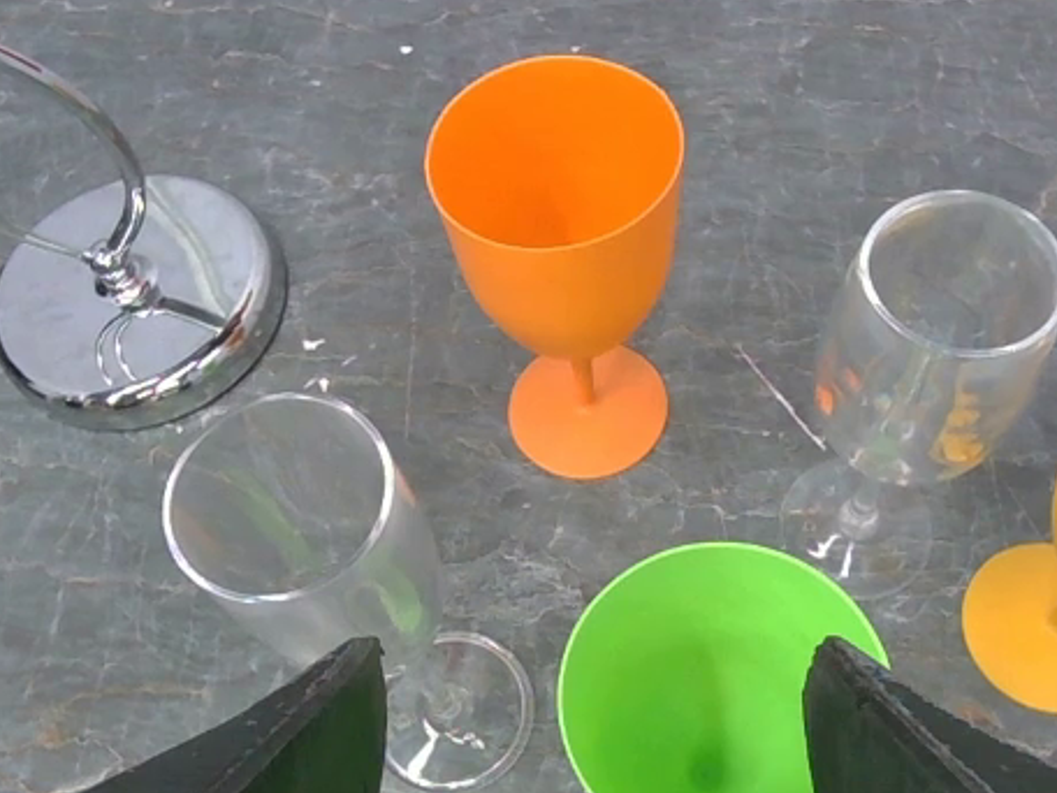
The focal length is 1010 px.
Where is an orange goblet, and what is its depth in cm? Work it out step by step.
Location: (557, 135)
Edges: (458, 259), (666, 273)
Apparent size = sqrt((666 - 458)**2 + (273 - 259)**2) = 208 px
Actual size ~ 7.1 cm
Distance from the camera = focal length * actual size / apparent size = 1010 * 7.1 / 208 = 34.5 cm
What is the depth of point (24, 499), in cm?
47.1
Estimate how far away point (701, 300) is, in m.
0.494
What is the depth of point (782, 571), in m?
0.266
